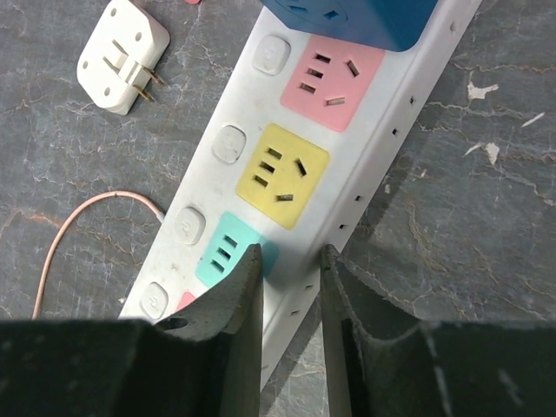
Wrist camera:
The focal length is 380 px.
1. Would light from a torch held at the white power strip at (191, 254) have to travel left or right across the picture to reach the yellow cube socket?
right
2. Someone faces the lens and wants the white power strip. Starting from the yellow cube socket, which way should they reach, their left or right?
right
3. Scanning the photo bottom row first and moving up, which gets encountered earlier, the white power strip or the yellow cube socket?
the white power strip
